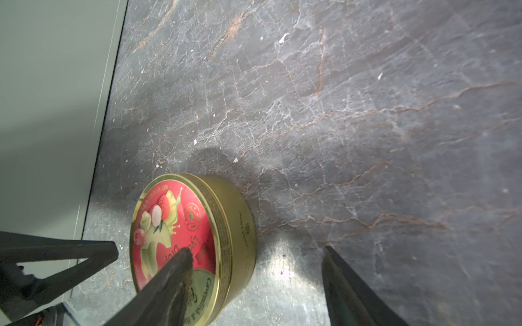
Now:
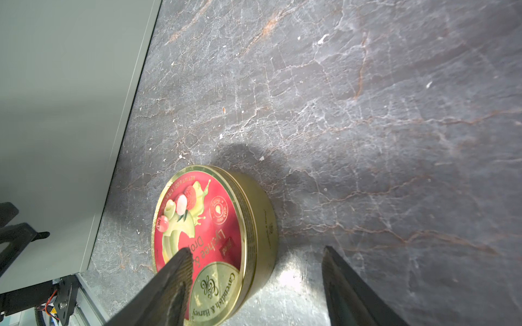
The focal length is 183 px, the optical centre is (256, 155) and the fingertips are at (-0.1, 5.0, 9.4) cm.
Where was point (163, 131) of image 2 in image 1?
[138, 141]
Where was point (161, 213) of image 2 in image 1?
[137, 226]
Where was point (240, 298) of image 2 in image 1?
[218, 302]
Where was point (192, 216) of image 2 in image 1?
[167, 226]
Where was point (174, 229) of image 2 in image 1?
[151, 241]
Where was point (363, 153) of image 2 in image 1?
[327, 146]
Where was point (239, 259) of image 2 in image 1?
[214, 263]
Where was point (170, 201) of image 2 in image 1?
[145, 213]
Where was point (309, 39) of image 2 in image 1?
[271, 39]
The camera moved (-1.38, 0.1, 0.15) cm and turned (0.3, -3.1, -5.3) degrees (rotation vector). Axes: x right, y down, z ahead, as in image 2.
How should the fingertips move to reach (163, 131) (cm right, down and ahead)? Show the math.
Match in image 1: (138, 141)
Lens distortion: small
Without the rotation = (138, 141) rotated by (-0.3, 3.1, 5.3) degrees = (153, 132)
Disparity in x = 153 - 163 = -10 px
Pixels from centre = 153 - 256 = -103 px
Depth = (focal length * move right - pixels from centre * move ahead) / disparity = (183 * (-1.38) - (-103) * 0.15) / (-10) = (-252.54 - (-15.45)) / (-10) = -237.09 / (-10) = 23.7 cm
Right of the camera ~ -11.9 cm
Down from the camera ~ -3.0 cm
From the fingertips = (right, down, depth) - fingertips = (-11.9, -3.0, 23.7) - (-0.1, 5.0, 9.4) = (-11.8, -8.0, 14.3) cm
Would closing now pinch that exact spot? no
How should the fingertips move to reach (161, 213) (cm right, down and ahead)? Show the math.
Match in image 1: (137, 226)
Lens distortion: small
Without the rotation = (137, 226) rotated by (-0.3, 3.1, 5.3) degrees = (145, 214)
Disparity in x = 145 - 161 = -16 px
Pixels from centre = 145 - 256 = -111 px
Depth = (focal length * move right - pixels from centre * move ahead) / disparity = (183 * (-1.38) - (-111) * 0.15) / (-16) = (-252.54 - (-16.65)) / (-16) = -235.89 / (-16) = 14.7 cm
Right of the camera ~ -7.6 cm
Down from the camera ~ 4.4 cm
From the fingertips = (right, down, depth) - fingertips = (-7.6, 4.4, 14.7) - (-0.1, 5.0, 9.4) = (-7.5, -0.6, 5.3) cm
Would closing now pinch that exact spot? no
